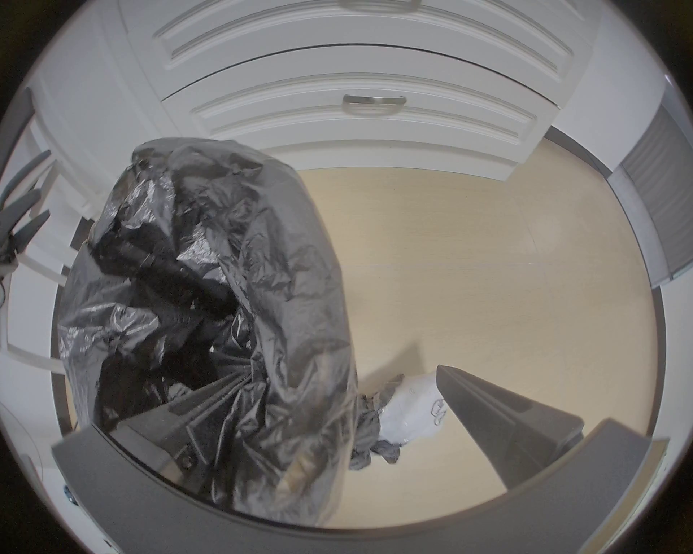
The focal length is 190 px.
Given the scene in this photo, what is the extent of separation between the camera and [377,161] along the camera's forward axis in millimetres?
387

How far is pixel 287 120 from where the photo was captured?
280 millimetres

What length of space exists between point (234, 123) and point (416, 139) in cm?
36.8

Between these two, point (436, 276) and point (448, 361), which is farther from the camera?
point (436, 276)

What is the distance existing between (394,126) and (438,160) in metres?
0.15

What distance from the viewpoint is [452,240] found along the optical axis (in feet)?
1.11

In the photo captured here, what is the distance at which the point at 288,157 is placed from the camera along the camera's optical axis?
0.37 m

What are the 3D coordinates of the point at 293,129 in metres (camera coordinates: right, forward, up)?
(-0.103, 0.298, 0.288)

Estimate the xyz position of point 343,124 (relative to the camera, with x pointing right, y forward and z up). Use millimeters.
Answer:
(-6, 295, 290)

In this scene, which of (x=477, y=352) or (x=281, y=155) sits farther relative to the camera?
(x=281, y=155)

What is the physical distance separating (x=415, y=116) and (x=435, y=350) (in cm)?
41.8

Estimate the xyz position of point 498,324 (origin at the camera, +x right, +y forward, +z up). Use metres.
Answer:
(0.278, 0.278, -0.086)

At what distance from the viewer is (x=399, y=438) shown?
17.7 centimetres

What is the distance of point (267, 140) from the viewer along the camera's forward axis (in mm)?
314

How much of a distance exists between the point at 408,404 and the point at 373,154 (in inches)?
18.07

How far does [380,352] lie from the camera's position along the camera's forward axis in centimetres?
27.4

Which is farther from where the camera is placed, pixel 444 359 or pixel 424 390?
pixel 444 359

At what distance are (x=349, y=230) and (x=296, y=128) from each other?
0.23 metres

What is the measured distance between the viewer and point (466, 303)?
0.29m

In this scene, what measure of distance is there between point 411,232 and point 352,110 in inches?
9.99

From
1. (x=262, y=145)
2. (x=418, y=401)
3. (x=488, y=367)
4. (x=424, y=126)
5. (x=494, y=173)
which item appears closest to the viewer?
(x=418, y=401)

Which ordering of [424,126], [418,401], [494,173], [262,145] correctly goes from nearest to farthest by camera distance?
1. [418,401]
2. [424,126]
3. [262,145]
4. [494,173]

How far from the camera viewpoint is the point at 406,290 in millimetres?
307
